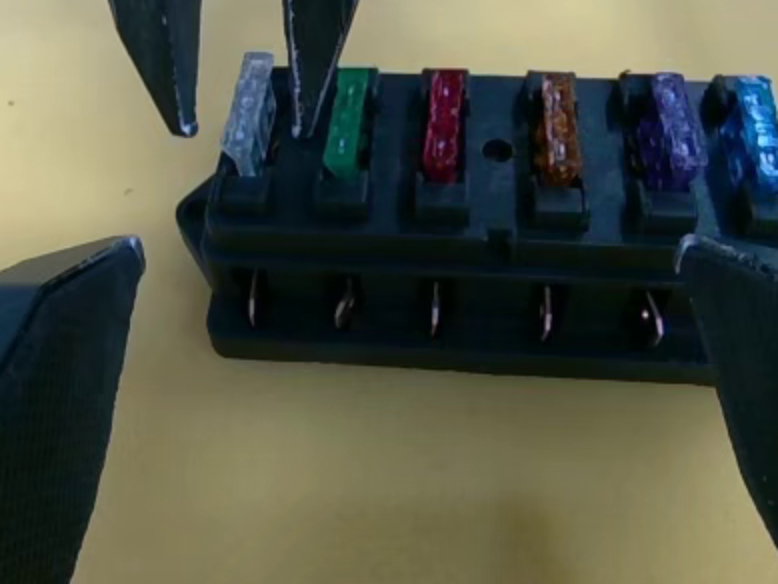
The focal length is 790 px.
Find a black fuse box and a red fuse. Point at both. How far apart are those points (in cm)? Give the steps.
Black fuse box: at (387, 267), depth ≈ 12.4 cm
Red fuse: at (441, 161), depth ≈ 12.3 cm
Gap across the image ≈ 1.9 cm
Depth gap = 12.4 - 12.3 = 0.1 cm
Total distance = √(gap across the image² + depth gap²) = √(1.9² + 0.1²) = 1.9 cm
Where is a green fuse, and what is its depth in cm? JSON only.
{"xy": [343, 147], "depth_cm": 12.6}
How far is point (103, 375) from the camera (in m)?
0.089
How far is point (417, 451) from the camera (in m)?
0.127
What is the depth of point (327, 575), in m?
0.113
